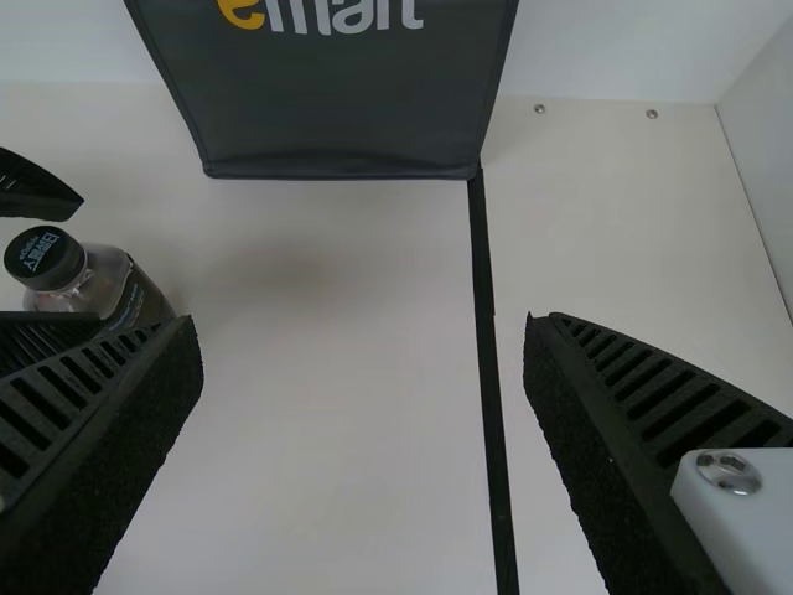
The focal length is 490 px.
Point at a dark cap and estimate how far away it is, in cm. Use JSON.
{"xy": [45, 259], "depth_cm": 29.5}
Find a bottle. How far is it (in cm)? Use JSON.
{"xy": [70, 275], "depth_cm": 30.6}
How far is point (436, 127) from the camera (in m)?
0.47
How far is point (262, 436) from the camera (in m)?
0.41
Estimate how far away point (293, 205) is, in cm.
51.4
